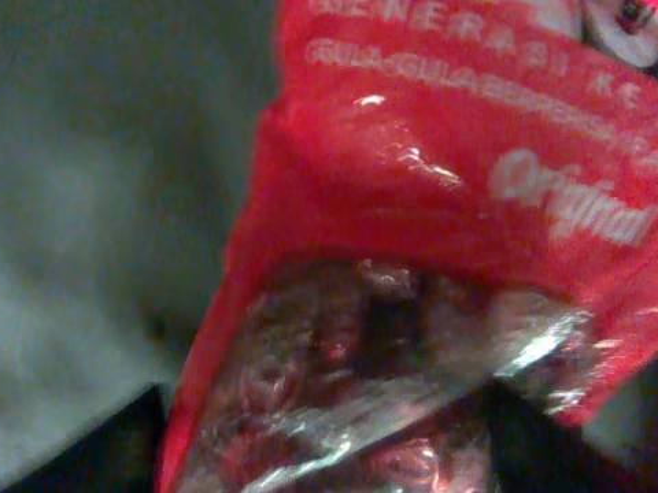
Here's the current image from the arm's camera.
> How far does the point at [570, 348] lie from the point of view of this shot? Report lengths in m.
~0.086 m
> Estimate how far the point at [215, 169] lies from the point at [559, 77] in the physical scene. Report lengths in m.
~0.066 m
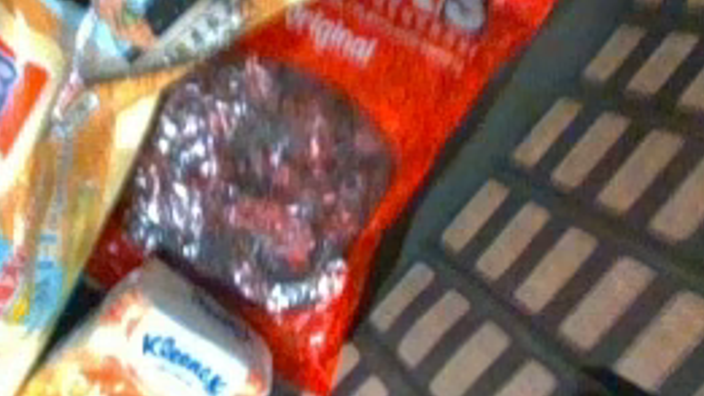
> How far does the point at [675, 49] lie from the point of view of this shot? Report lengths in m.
~0.279 m
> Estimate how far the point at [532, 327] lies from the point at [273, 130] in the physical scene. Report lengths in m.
~0.092 m
